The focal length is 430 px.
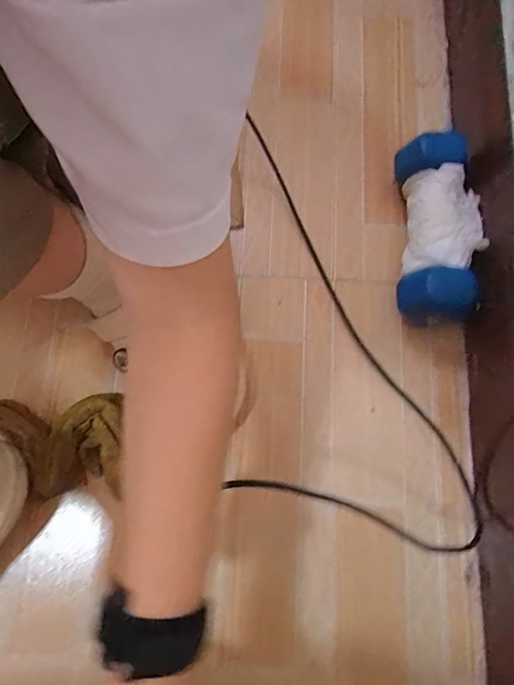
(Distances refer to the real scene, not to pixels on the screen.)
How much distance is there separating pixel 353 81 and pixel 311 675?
0.640 m

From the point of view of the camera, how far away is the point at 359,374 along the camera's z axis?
1.449ft

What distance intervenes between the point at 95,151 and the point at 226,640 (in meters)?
0.416

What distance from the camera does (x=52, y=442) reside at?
396 mm

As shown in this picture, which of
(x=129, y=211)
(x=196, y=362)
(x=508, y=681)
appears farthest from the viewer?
(x=508, y=681)

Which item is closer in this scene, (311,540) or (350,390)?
(311,540)

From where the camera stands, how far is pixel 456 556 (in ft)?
1.278

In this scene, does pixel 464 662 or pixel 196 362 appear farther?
pixel 464 662

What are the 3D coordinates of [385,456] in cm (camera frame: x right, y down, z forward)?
(12.6, 11.2, 42.2)

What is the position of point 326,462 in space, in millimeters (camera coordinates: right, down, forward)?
(69, 118, 424)

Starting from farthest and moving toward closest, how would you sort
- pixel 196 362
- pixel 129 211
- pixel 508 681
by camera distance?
pixel 508 681, pixel 196 362, pixel 129 211

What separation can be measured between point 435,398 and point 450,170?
227 millimetres

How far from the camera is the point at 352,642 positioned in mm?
380

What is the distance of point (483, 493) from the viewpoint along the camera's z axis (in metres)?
0.412

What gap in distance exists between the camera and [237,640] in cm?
38.8

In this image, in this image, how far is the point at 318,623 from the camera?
38.5 cm

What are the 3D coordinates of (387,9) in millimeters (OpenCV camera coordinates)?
(178, -454, 586)

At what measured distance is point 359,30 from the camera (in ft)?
1.791

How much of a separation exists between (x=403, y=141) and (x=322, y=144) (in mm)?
94

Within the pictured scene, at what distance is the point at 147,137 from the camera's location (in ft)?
0.440

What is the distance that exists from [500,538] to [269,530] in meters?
0.206

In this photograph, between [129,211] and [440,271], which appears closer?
[129,211]

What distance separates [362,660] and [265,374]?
0.877ft
